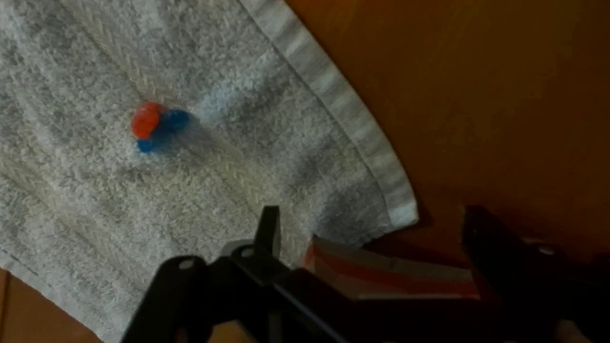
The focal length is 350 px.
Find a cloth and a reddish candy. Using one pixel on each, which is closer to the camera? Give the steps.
Cloth: at (111, 208), depth ≈ 19.2 cm
Reddish candy: at (145, 120), depth ≈ 15.8 cm
Comparison: 15.8 < 19.2
Answer: reddish candy
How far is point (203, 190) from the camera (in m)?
0.185
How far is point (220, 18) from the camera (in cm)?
15.0
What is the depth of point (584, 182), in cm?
17.1
